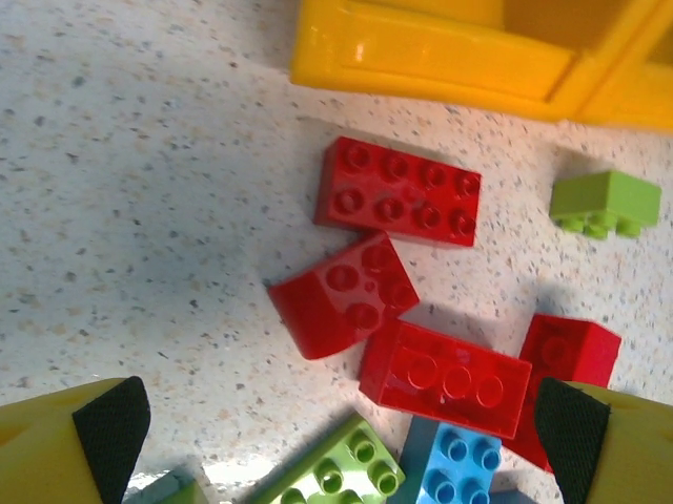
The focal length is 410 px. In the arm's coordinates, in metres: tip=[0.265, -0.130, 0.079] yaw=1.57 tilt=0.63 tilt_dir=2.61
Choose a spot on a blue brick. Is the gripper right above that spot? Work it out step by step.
Blue brick: at (449, 462)
Going straight down, the gripper lands at: (280, 350)
Error right in the picture: about 0.064 m
Error up in the picture: about -0.044 m
Picture right, in the arm's axes = (cos(yaw), sin(yaw)) = (cos(1.57), sin(1.57)) = (0.001, 1.000)
Picture up, in the arm's axes = (-sin(yaw), cos(yaw)) = (-1.000, 0.001)
Move = error right * picture right + error up * picture up = 0.064 * (0.001, 1.000) + (-0.044) * (-1.000, 0.001) = (0.044, 0.064) m
Target = tip + move = (0.265, -0.130) + (0.044, 0.064) = (0.309, -0.066) m
Distance to move = sqrt(0.044^2 + 0.064^2) = 0.078 m
Lined up (within 0.02 m)? 0.078 >= 0.02, so no
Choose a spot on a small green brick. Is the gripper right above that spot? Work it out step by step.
Small green brick: at (594, 205)
Going straight down, the gripper lands at: (280, 350)
Error right in the picture: about 0.134 m
Error up in the picture: about 0.061 m
Picture right, in the arm's axes = (cos(yaw), sin(yaw)) = (cos(1.57), sin(1.57)) = (0.001, 1.000)
Picture up, in the arm's axes = (-sin(yaw), cos(yaw)) = (-1.000, 0.001)
Move = error right * picture right + error up * picture up = 0.134 * (0.001, 1.000) + 0.061 * (-1.000, 0.001) = (-0.061, 0.134) m
Target = tip + move = (0.265, -0.130) + (-0.061, 0.134) = (0.204, 0.004) m
Distance to move = sqrt((-0.061)^2 + 0.134^2) = 0.147 m
Lined up (within 0.02 m)? 0.147 >= 0.02, so no
